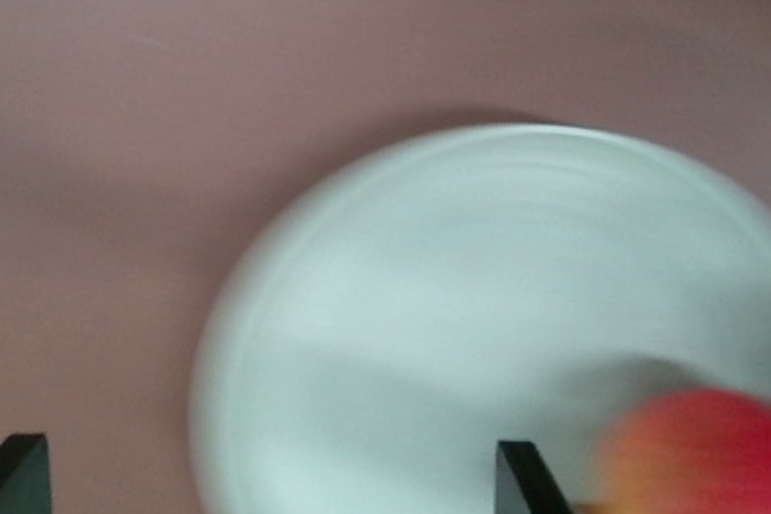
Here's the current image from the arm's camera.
Give the two-axis move, ignoring depth, that centers the gripper on the round red fruit located at [736, 491]. -> right by 13.7 cm; down by 4.4 cm
Please find the distance between the green plate located at [442, 336] and the gripper's fingertips. -> approx. 13.6 cm
how far away is the round red fruit located at [736, 491] from the camera in this shot -> approx. 23.1 cm
